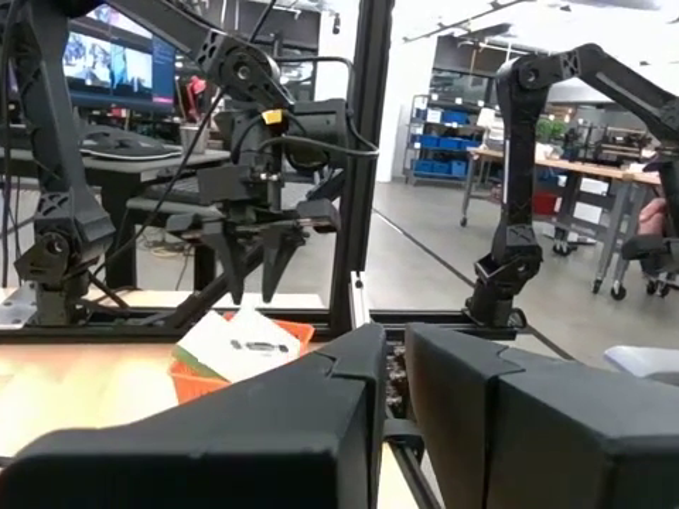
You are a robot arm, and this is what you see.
**Question:** Which is more close to camera, pixel (x=631, y=340) or pixel (x=432, y=245)? Reply in plain English.
**Answer:** Pixel (x=631, y=340), by the look of it.

**Question:** What is the Euclidean distance between pixel (x=631, y=340) and pixel (x=582, y=192)? Reply in plain English.
**Answer:** I'd say 1.85 meters.

**Question:** Quick one: depth of pixel (x=164, y=110)? Reply in plain English.
**Answer:** That's 1.56 meters.

